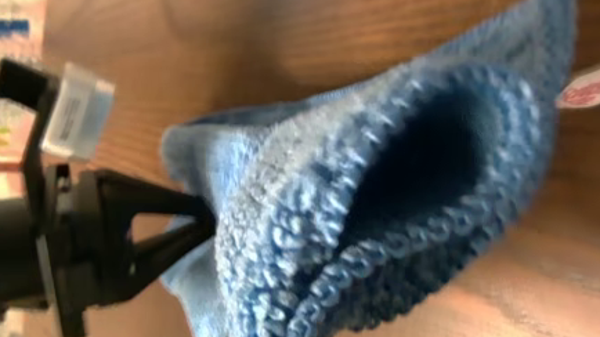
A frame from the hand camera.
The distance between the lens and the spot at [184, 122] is 0.351 meters.
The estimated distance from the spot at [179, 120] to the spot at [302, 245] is 0.302 meters.
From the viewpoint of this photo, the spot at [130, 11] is 0.456 meters away.
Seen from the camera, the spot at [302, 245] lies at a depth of 0.076 meters.
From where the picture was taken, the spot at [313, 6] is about 0.245 meters away.
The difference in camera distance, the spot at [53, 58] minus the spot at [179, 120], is 0.356 meters.
